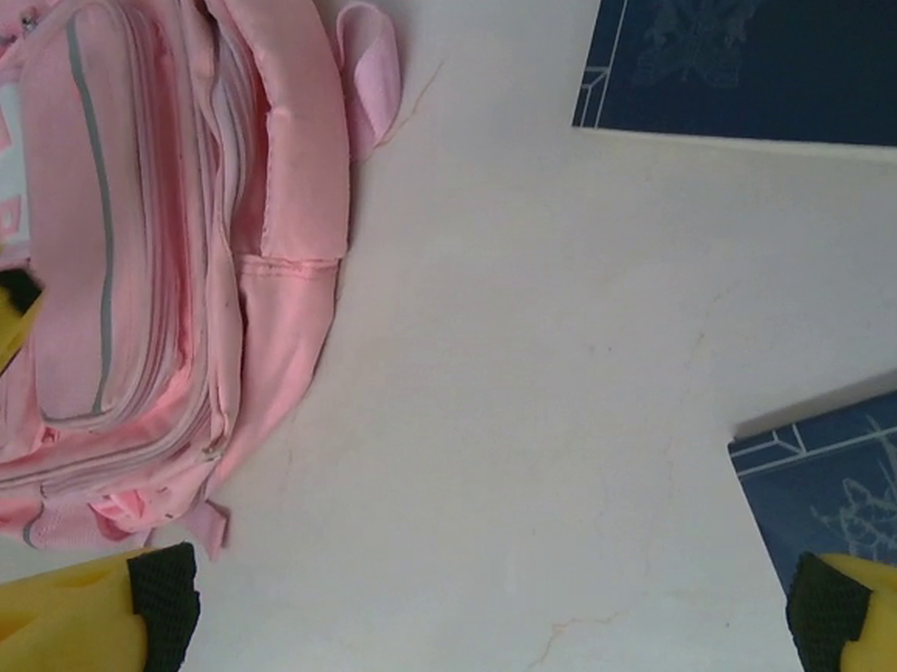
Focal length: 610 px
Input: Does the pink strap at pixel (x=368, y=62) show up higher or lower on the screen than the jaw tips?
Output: higher
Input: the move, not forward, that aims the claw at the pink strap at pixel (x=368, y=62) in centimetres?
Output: left: 5.1 cm, up: 7.0 cm
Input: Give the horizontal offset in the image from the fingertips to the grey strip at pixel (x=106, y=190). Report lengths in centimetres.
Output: left: 19.2 cm
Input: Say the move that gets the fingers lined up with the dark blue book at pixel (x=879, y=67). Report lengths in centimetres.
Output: right: 9.6 cm, up: 7.0 cm
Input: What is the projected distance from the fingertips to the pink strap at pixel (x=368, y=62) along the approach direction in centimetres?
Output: 21.0 cm
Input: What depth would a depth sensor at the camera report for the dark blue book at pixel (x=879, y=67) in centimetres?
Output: 15.1 cm
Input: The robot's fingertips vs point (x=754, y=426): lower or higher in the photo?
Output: lower
